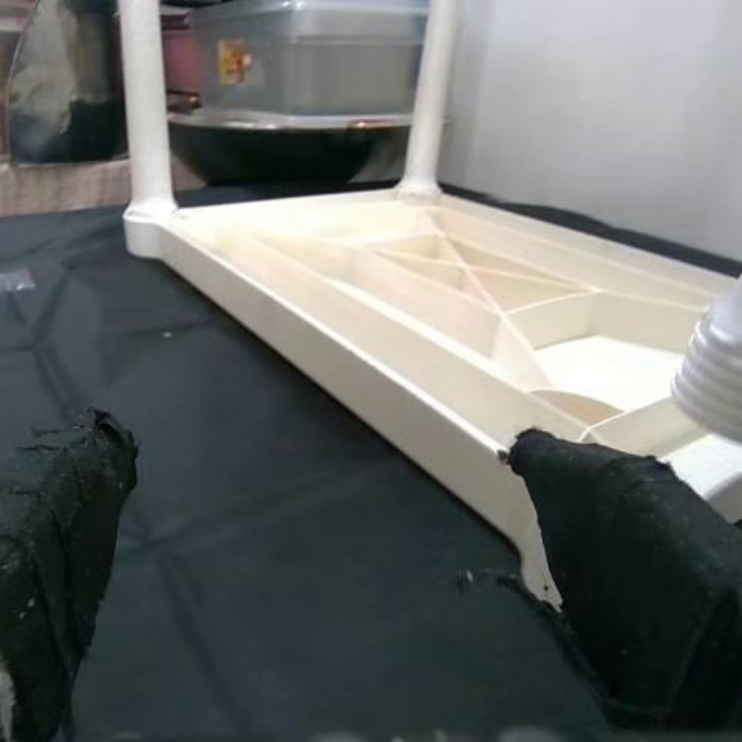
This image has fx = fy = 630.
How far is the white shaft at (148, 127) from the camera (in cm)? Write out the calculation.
Real size ≈ 3.5 cm
Edges: (127, 128), (166, 127)
Apparent size = √((166 - 127)² + (128 - 127)²) = 39 px
Distance from the camera = focal length × real size / apparent size = 630 × 3.5 / 39 = 56.5 cm
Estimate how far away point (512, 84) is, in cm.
82.0
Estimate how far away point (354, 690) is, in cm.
20.4
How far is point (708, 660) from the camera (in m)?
0.062
